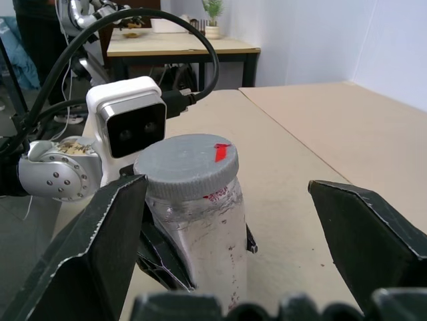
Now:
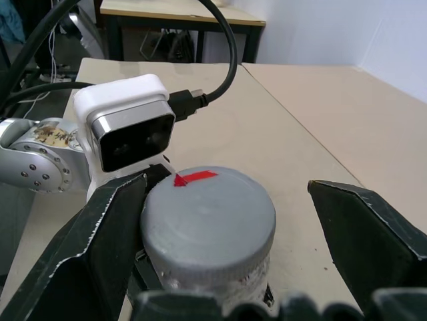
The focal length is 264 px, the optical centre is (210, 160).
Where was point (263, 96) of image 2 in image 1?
[261, 116]
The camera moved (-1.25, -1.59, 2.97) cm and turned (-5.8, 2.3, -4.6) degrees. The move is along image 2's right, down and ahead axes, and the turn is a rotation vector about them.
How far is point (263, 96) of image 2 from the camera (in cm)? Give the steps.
Match in image 1: (261, 116)
Lens distortion: small
Corrected for the turn = (261, 116) rotated by (5.8, -2.3, 4.6) degrees = (256, 92)
Disparity in x = 256 - 263 = -7 px, too small to triangulate
Depth ≈ 56.2 cm
